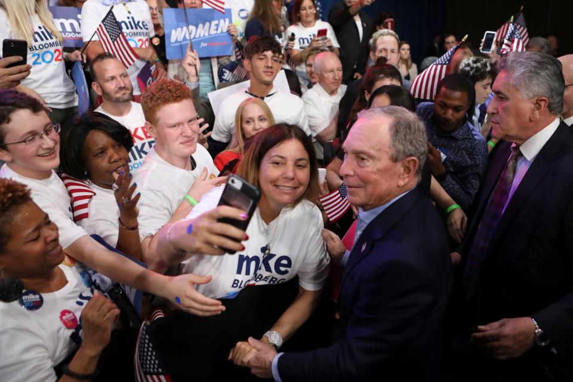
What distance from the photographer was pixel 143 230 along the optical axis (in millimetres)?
2363

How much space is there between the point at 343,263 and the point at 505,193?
36.2 inches

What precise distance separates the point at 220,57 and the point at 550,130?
3847mm

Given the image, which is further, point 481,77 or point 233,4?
point 233,4

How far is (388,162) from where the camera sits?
1888 mm

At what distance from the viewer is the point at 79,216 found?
8.15ft

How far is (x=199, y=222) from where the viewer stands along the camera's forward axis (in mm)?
1450

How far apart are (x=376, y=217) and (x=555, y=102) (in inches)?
43.9

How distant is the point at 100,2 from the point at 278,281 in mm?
3528

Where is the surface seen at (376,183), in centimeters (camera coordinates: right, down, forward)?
(39, -3, 192)

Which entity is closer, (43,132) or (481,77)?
(43,132)

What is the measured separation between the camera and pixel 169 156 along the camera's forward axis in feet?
8.68

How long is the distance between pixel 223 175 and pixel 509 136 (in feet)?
5.68

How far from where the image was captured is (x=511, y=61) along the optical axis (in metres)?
2.28

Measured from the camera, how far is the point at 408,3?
1239 cm

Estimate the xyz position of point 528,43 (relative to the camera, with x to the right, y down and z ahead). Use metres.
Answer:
(3.86, -2.36, 7.16)

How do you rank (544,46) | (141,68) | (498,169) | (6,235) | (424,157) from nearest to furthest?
1. (6,235)
2. (424,157)
3. (498,169)
4. (141,68)
5. (544,46)

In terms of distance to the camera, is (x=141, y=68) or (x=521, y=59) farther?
(x=141, y=68)

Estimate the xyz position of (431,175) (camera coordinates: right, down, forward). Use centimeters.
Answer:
(105, -11, 324)

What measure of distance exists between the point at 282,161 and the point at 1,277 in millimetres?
1247

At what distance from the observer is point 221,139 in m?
4.17

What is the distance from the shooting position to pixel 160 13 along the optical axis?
5.14 m

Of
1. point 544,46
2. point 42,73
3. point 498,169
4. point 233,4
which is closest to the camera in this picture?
point 498,169
